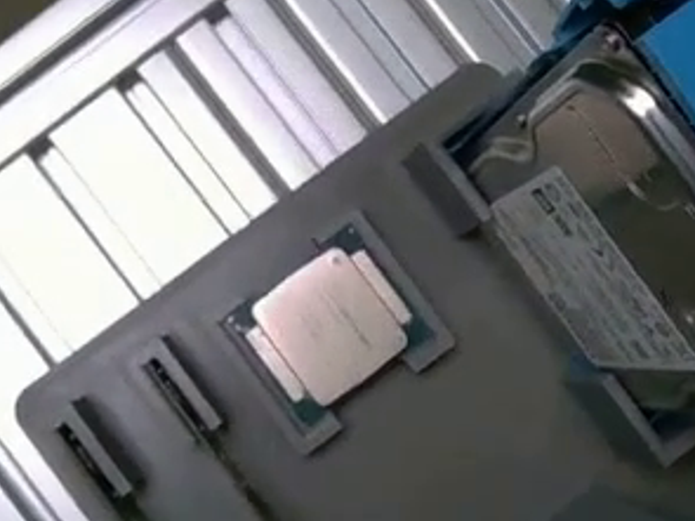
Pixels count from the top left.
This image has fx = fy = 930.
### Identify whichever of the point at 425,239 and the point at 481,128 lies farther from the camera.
It's the point at 425,239.

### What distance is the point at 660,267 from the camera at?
I'd estimate 0.219 metres.

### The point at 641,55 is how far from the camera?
Estimated at 0.185 metres.

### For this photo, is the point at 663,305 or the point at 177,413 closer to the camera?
Pretty sure it's the point at 663,305.

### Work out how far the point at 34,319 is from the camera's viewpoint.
Estimated at 0.323 metres.

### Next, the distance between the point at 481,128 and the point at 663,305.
They're about 0.082 metres apart.

